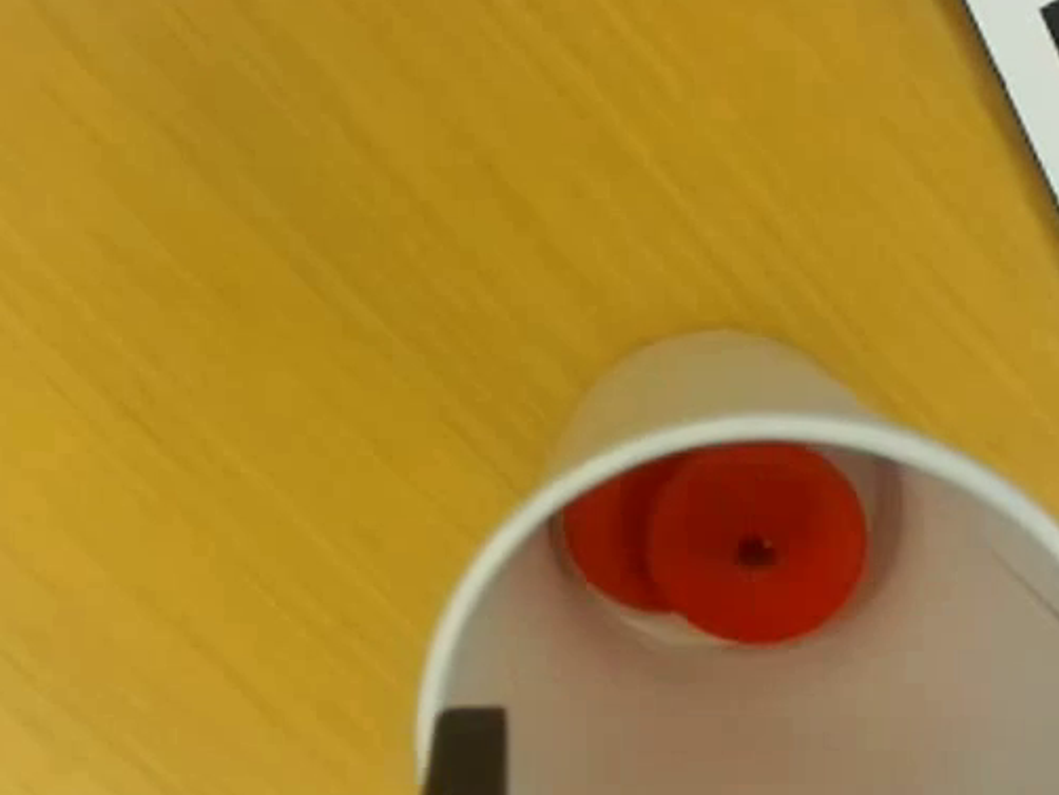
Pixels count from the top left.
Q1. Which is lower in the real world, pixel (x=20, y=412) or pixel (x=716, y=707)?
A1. pixel (x=20, y=412)

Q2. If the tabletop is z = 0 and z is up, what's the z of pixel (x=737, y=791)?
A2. about 58 mm

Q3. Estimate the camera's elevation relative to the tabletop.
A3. about 276 mm

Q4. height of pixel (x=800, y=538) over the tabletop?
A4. about 35 mm

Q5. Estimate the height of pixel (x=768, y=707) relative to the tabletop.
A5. about 33 mm

